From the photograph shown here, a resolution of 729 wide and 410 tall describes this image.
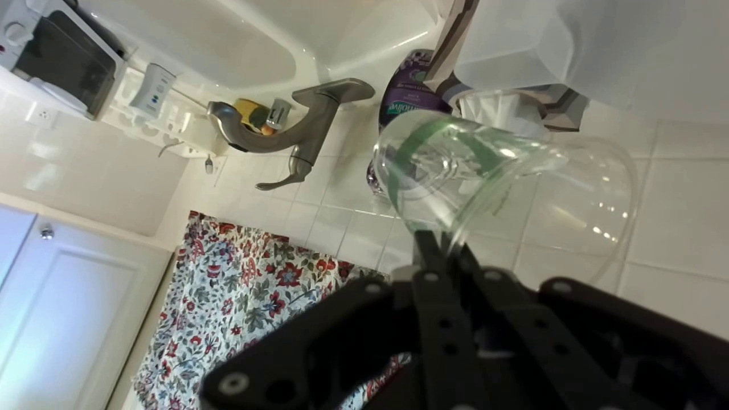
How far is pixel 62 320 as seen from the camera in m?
1.32

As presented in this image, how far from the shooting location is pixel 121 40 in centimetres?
108.4

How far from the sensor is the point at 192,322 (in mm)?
973

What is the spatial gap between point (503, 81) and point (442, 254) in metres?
0.13

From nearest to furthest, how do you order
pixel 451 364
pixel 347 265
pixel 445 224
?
pixel 451 364
pixel 445 224
pixel 347 265

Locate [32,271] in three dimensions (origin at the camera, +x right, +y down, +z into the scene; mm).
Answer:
(-1004, 200, 1259)

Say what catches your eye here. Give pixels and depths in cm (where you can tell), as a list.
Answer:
- faucet [310, 125]: 87.7 cm
- glass cup [475, 153]

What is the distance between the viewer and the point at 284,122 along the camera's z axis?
109.4 cm

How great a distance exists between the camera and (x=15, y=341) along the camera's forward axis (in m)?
1.25

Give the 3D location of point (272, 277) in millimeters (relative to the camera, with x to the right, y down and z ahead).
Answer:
(-170, 131, 759)

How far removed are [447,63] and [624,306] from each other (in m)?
0.35

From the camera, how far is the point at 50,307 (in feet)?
4.25

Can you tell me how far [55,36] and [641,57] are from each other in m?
1.16

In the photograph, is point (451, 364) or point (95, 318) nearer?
point (451, 364)

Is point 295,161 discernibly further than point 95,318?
No

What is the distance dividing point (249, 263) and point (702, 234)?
0.72 meters

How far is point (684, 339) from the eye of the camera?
0.317 feet

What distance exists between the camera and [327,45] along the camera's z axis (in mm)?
808
